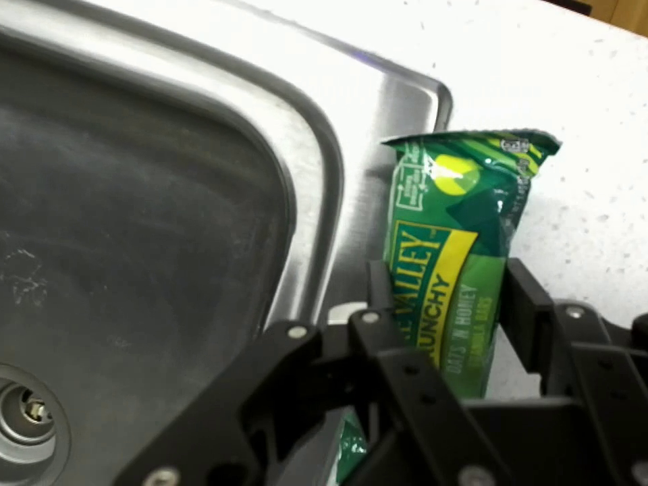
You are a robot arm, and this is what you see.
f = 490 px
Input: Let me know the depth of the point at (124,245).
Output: From where the picture was taken, the point at (124,245) is about 14.0 in away.
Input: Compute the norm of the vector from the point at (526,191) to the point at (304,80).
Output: distance from the point at (526,191) to the point at (304,80) is roughly 4.0 in
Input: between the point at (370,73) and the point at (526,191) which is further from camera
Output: Checking the point at (370,73) against the point at (526,191), the farther from the camera turns out to be the point at (370,73).
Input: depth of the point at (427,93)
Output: The point at (427,93) lies at roughly 7.8 in from the camera.
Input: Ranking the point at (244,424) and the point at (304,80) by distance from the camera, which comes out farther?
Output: Measured from the camera, the farther of the point at (244,424) and the point at (304,80) is the point at (304,80).
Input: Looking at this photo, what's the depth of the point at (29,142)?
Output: The estimated depth of the point at (29,142) from the camera is 13.7 in.
